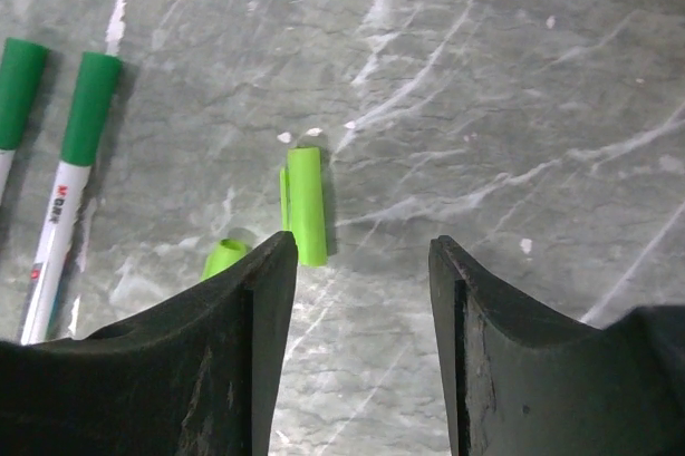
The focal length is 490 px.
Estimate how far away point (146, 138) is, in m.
0.18
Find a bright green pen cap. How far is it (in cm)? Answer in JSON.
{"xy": [26, 55], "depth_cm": 16.9}
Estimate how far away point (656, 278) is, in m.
0.17
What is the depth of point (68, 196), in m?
0.18
